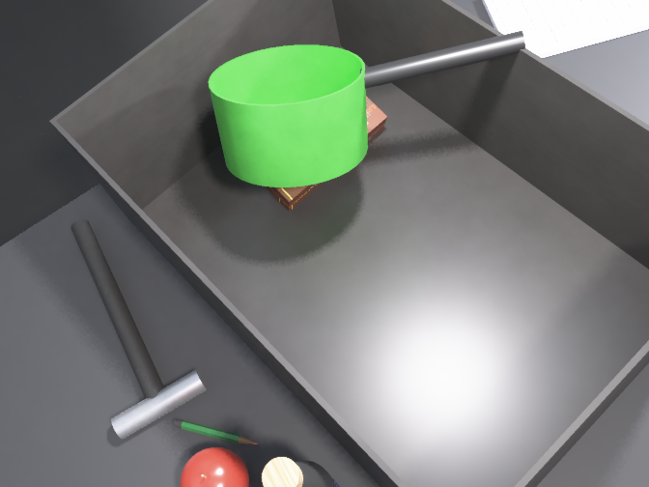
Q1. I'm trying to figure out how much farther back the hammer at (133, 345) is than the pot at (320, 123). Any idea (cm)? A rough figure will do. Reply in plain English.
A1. Estimated 14 centimetres.

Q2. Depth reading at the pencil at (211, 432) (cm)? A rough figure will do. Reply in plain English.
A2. Roughly 83 centimetres from the viewpoint.

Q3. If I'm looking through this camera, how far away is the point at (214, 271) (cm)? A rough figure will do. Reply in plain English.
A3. Approximately 93 centimetres.

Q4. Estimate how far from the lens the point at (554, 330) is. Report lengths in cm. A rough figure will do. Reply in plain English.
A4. It's about 82 centimetres away.

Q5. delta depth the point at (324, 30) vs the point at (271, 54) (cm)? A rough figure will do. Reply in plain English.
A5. The point at (324, 30) sits 16 centimetres further back.

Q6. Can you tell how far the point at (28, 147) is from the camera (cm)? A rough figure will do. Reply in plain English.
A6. Estimated at 194 centimetres.

